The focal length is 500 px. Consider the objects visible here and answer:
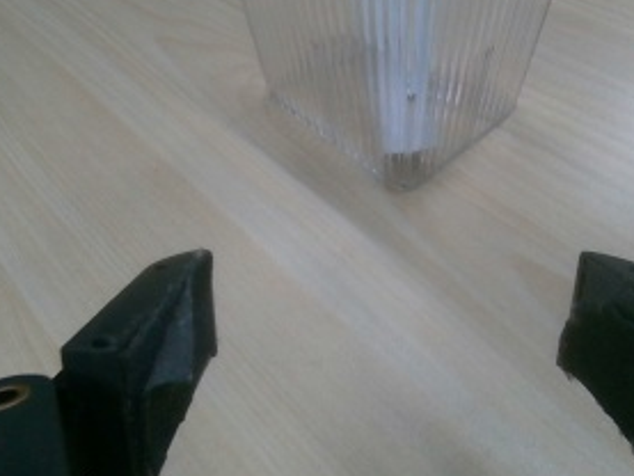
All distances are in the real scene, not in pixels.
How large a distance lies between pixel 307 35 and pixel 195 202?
0.08 meters

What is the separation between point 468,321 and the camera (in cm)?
17.4

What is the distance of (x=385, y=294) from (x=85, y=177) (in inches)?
5.92

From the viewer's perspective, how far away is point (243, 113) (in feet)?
0.83

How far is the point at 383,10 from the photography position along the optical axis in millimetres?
148

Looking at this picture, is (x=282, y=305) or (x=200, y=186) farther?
(x=200, y=186)

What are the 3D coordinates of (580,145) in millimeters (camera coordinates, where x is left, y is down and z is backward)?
(-118, -42, -217)

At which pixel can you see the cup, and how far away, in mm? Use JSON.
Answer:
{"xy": [399, 62], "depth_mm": 160}

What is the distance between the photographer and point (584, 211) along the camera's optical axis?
196 mm

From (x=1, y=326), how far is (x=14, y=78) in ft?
0.54

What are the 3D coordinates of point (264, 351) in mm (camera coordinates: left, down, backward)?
(18, 40, -176)

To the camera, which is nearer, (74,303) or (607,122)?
(74,303)

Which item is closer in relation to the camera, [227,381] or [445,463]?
[445,463]

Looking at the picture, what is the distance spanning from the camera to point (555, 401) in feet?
0.51

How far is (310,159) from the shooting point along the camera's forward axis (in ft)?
0.75

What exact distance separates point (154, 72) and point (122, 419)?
9.89 inches

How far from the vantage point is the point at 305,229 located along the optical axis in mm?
205

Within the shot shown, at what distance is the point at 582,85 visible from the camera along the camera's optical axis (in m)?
0.24
